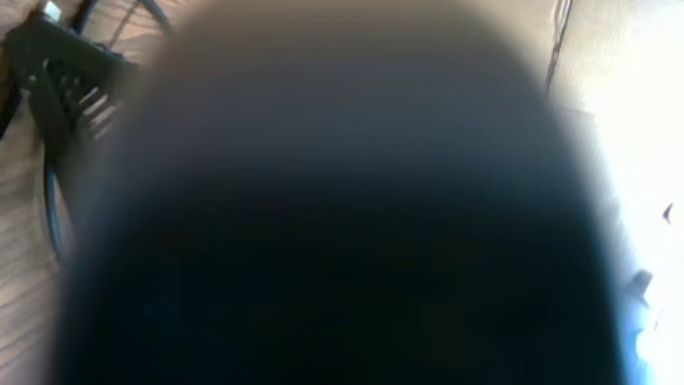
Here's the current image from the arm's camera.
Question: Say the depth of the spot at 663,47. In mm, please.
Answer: 882

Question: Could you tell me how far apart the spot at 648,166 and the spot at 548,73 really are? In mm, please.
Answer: 234

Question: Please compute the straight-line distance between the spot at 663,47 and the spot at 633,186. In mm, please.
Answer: 234

